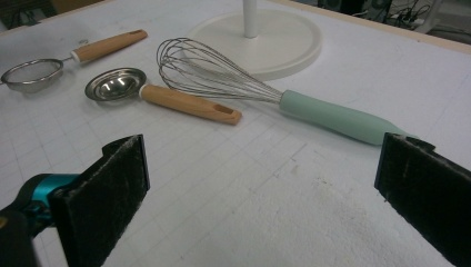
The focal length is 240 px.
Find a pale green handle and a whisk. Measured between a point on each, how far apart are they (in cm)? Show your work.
Pale green handle: at (356, 124), depth ≈ 21.5 cm
Whisk: at (198, 72), depth ≈ 32.5 cm
Gap in the image plane ≈ 17.3 cm
Depth gap = 32.5 - 21.5 = 11.0 cm
Total distance = sqrt(gap in the image plane^2 + depth gap^2) = sqrt(17.3^2 + 11.0^2) = 20.5 cm
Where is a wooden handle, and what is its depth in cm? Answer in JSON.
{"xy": [167, 97], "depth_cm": 26.3}
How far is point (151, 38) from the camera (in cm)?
41.2
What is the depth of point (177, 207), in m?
0.192
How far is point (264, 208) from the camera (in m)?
0.186
